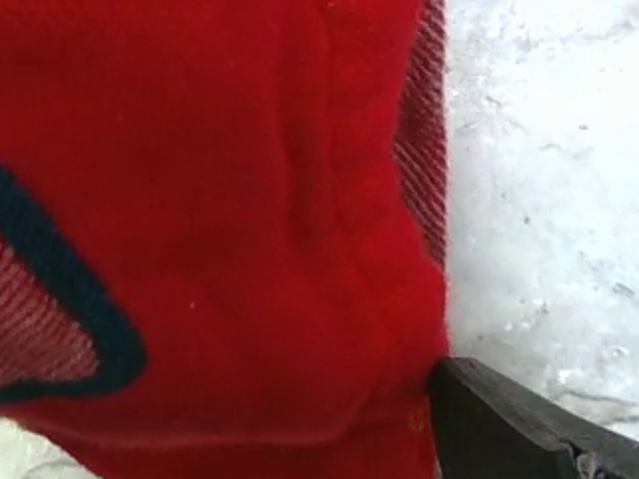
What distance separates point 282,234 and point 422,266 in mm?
37

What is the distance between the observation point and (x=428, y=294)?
14.3 cm

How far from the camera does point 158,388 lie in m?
0.107

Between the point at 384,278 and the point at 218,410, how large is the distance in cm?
3.5

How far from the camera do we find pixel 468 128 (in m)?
0.165

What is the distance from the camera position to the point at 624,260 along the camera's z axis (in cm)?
16.6

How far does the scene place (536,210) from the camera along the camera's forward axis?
16.6 cm

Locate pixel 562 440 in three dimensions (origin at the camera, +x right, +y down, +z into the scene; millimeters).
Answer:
(31, 26, 103)

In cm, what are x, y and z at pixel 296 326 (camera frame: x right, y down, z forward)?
(-0.4, 1.3, 11.7)

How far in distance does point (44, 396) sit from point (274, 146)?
4.5cm

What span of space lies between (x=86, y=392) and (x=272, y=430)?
1.35 inches

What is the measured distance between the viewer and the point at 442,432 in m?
0.145

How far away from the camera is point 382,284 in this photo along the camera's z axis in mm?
132

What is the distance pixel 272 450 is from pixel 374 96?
0.254ft

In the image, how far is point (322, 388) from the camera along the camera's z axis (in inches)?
4.89

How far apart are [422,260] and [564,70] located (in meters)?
0.054

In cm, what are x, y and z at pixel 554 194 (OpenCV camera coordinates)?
(4.7, -0.9, 16.5)

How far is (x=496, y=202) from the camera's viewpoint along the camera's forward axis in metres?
0.166
